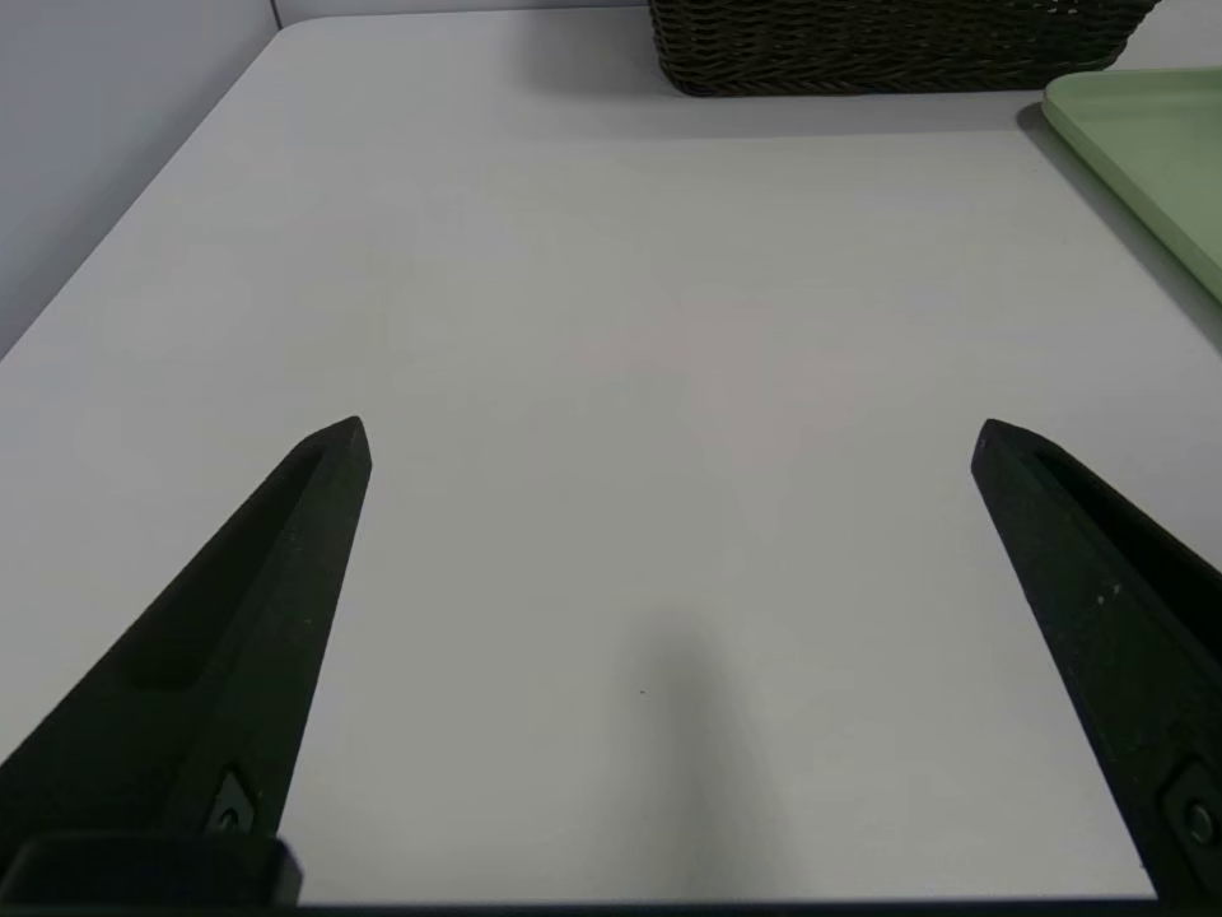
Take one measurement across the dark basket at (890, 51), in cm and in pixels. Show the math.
Physical size: about 23.9 cm
Edge pixels: (656, 49), (1124, 49)
Size in the image = 1124 - 656 = 468 px
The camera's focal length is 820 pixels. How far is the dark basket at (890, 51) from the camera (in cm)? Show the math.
Depth = focal length * physical size / size in the image = 820 * 23.9 / 468 = 41.9 cm
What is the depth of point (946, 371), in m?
0.271
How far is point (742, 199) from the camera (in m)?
0.359
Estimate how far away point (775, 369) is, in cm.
27.5
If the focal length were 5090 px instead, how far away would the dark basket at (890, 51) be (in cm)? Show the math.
Depth = focal length * physical size / size in the image = 5090 * 23.9 / 468 = 259.9 cm
